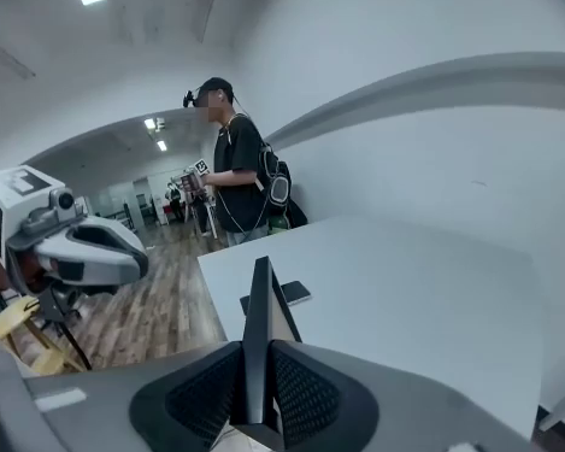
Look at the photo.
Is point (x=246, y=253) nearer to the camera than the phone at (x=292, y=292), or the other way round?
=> The phone at (x=292, y=292) is closer.
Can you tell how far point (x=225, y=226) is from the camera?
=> It's about 1.098 m away.
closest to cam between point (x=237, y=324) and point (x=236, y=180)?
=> Point (x=237, y=324) is closest.
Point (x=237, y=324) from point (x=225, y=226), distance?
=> I'd say 0.822 m.
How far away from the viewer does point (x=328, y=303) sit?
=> Its depth is about 0.394 m.
